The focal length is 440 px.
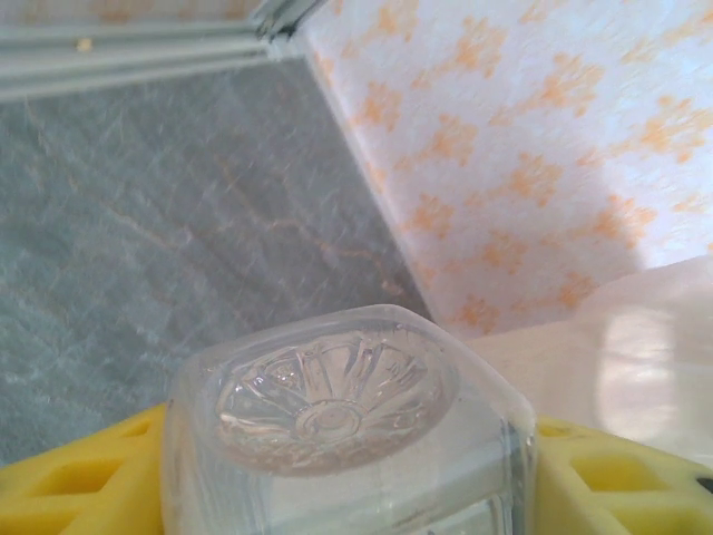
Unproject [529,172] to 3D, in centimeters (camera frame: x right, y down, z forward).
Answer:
(18.6, -10.0, 45.5)

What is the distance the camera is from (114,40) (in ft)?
1.144

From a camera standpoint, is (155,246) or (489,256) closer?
(155,246)

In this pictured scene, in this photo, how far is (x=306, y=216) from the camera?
0.433 meters

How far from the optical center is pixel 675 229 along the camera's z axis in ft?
1.336

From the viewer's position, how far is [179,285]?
12.72 inches

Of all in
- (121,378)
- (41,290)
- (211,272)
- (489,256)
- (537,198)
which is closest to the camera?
(41,290)

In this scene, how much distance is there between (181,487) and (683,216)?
47.6 centimetres

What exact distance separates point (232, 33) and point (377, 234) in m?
0.256

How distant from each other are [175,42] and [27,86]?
142 millimetres

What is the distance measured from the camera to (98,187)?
0.297 meters

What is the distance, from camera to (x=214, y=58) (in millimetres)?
399

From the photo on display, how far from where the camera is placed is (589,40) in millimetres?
379

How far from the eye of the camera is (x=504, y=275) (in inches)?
20.56

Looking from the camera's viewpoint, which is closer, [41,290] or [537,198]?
[41,290]

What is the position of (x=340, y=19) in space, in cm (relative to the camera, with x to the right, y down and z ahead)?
(-1.2, -28.0, 48.9)

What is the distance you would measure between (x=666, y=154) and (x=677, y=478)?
1.381ft

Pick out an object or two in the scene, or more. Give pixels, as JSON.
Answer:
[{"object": "clear bottle", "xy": [334, 424]}]
